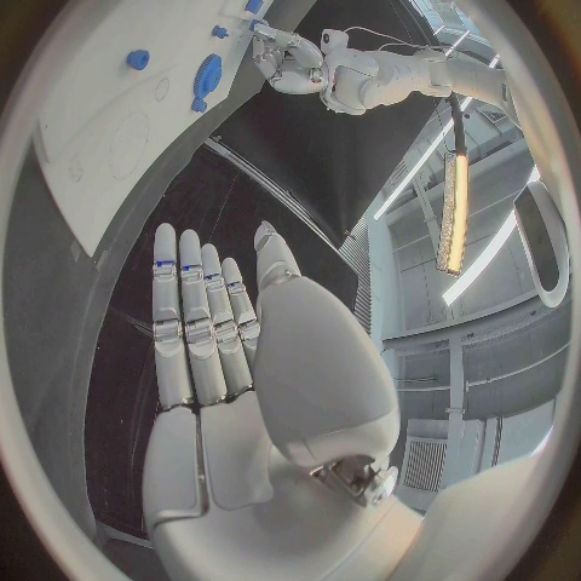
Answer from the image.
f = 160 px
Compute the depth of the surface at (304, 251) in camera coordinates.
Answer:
3.7ft
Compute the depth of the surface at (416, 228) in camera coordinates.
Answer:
8.3ft
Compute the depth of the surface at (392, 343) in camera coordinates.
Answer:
7.1ft
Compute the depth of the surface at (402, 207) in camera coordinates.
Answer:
9.5ft
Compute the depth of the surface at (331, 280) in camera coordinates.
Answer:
4.1ft
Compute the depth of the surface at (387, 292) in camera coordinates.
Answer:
7.8ft
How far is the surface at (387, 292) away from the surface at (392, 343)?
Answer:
2.2ft
